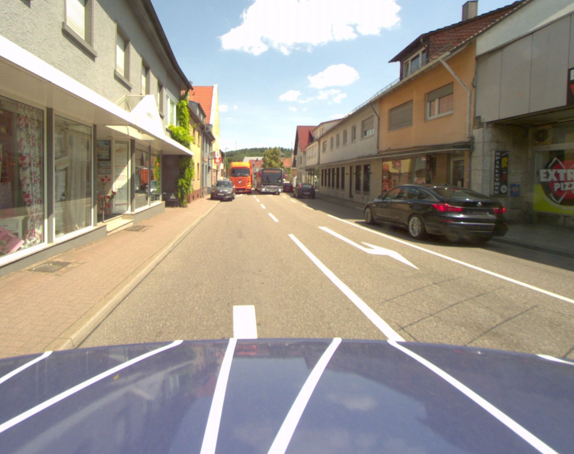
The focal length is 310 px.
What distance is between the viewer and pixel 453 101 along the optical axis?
546 inches

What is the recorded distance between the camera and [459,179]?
1729cm

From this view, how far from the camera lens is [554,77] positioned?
9727 mm

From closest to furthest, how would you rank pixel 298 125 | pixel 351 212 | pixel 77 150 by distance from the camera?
pixel 77 150 → pixel 351 212 → pixel 298 125

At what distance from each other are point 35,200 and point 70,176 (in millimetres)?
1799

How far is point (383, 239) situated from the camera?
32.1 feet

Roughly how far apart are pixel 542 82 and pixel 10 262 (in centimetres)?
1391

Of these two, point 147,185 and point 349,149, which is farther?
point 349,149

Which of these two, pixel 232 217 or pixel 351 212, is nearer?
pixel 232 217

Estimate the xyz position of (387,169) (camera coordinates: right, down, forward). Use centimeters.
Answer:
(566, -344, 1910)

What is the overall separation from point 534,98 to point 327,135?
82.8 feet

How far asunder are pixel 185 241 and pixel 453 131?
11755 millimetres

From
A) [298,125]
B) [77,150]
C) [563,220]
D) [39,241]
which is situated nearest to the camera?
[39,241]

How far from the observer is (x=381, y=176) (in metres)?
20.0

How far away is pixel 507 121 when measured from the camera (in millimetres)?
11291

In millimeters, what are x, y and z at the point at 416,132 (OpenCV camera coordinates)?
(6206, -4739, 16169)

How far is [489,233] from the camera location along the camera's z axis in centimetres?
764

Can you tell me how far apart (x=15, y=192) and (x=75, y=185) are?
2.07 m

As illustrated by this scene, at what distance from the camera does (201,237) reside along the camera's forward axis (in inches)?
362

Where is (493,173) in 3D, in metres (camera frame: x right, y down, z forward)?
(7.13, -1.99, 12.27)

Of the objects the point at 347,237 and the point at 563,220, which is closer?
the point at 347,237

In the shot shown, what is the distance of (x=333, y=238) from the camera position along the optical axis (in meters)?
9.32

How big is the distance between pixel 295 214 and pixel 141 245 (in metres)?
8.92
